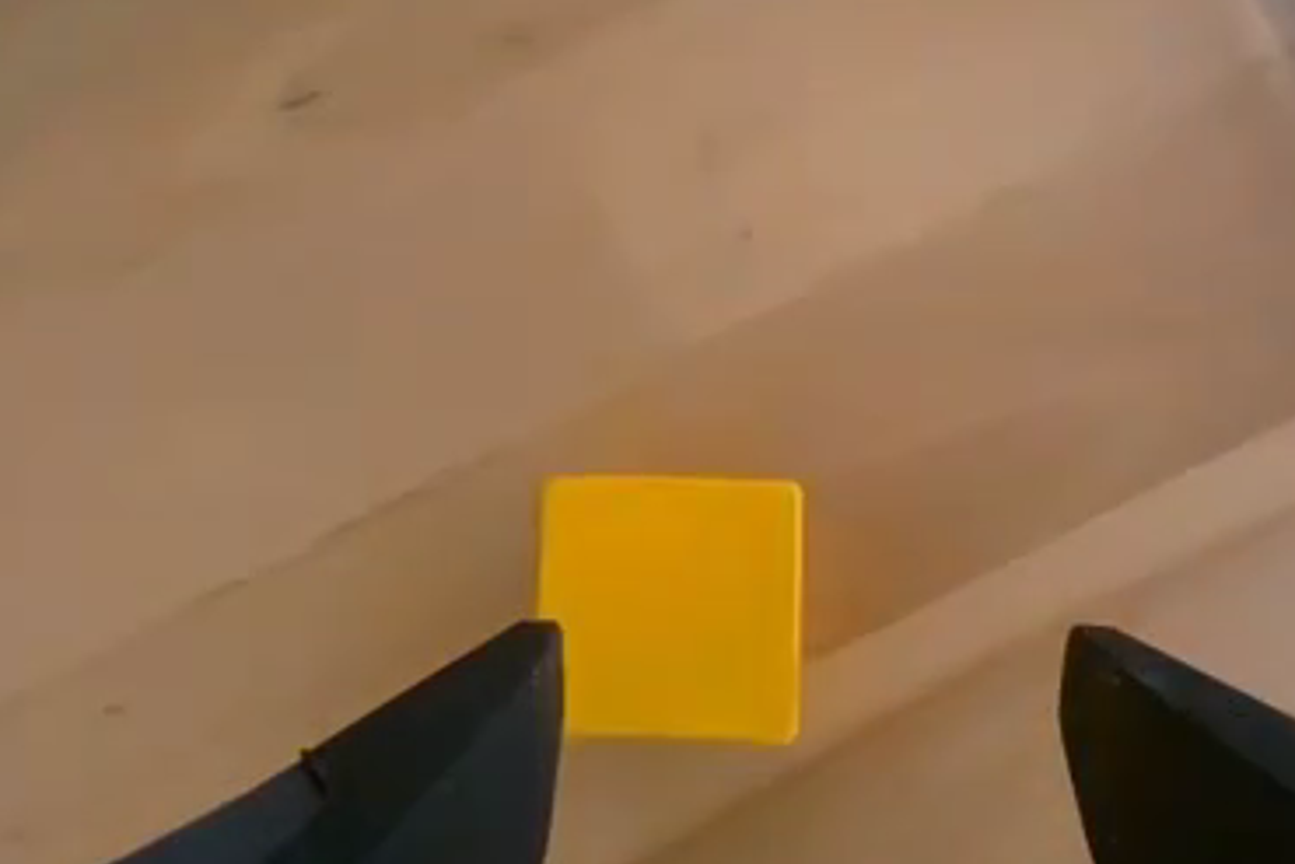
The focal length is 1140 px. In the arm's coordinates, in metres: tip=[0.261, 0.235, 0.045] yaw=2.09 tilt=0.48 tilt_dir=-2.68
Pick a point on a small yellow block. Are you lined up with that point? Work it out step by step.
Small yellow block: at (670, 550)
Going straight down, the gripper lands at: (786, 678)
Gap right in the image ≈ -0.014 m
Gap up in the image ≈ 0.016 m
Image right, in the arm's axes = (cos(yaw), sin(yaw)) = (cos(2.09), sin(2.09)) = (-0.496, 0.868)
Image up, in the arm's axes = (-sin(yaw), cos(yaw)) = (-0.868, -0.496)
Move = gap right × image right + gap up × image up = -0.014 × (-0.496, 0.868) + 0.016 × (-0.868, -0.496) = (-0.007, -0.020) m
New position = tip + move = (0.261, 0.235) + (-0.007, -0.020) = (0.254, 0.215) m
Length of the move = √((-0.007)² + (-0.020)²) = 0.021 m
Lined up (within 0.02 m)? 0.021 ≥ 0.02, so no
